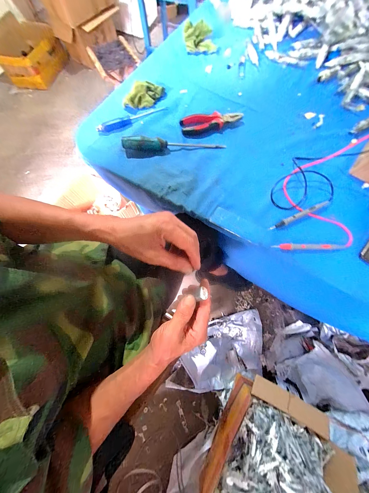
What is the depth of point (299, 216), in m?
0.363
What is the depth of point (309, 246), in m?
0.344
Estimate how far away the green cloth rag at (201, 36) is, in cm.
54.4
